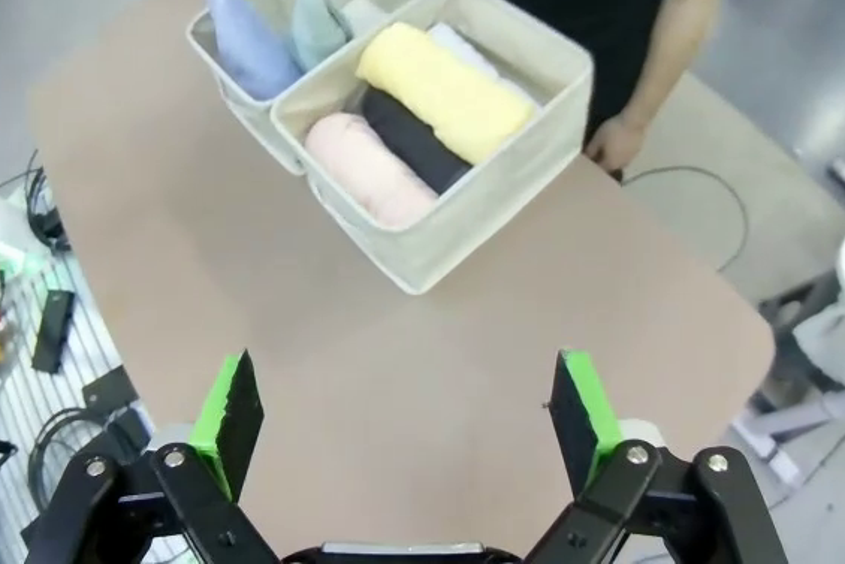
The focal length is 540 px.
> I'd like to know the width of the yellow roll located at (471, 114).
about 2.9 in
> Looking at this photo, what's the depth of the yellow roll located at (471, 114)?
about 20.3 in
